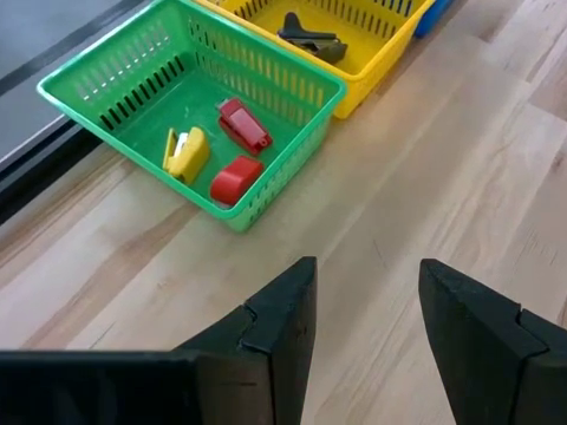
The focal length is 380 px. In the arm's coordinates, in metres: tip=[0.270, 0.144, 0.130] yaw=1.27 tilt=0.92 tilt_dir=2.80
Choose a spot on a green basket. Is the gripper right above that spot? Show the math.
Green basket: pixel (180, 60)
Going straight down, the gripper lands at: (345, 369)
Error right in the image ≈ -0.126 m
Error up in the image ≈ 0.213 m
Image right, in the arm's axes = (cos(yaw), sin(yaw)) = (cos(1.27), sin(1.27)) = (0.296, 0.955)
Image up, in the arm's axes = (-sin(yaw), cos(yaw)) = (-0.955, 0.296)
Move = error right * image right + error up * image up = -0.126 * (0.296, 0.955) + 0.213 * (-0.955, 0.296) = (-0.241, -0.057) m
New position = tip + move = (0.270, 0.144) + (-0.241, -0.057) = (0.029, 0.087) m
Length of the move = sqrt((-0.241)^2 + (-0.057)^2) = 0.248 m
Lined up (within 0.02 m)? 0.248 >= 0.02, so no
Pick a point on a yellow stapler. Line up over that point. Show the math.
Yellow stapler: pixel (187, 149)
Going straight down, the gripper lands at: (345, 369)
Error right in the image ≈ -0.104 m
Error up in the image ≈ 0.128 m
Image right, in the arm's axes = (cos(yaw), sin(yaw)) = (cos(1.27), sin(1.27)) = (0.296, 0.955)
Image up, in the arm's axes = (-sin(yaw), cos(yaw)) = (-0.955, 0.296)
Move = error right * image right + error up * image up = -0.104 * (0.296, 0.955) + 0.128 * (-0.955, 0.296) = (-0.153, -0.061) m
New position = tip + move = (0.270, 0.144) + (-0.153, -0.061) = (0.117, 0.083) m
Length of the move = sqrt((-0.153)^2 + (-0.061)^2) = 0.165 m
Lined up before moving (within 0.02 m)? 0.165 >= 0.02, so no
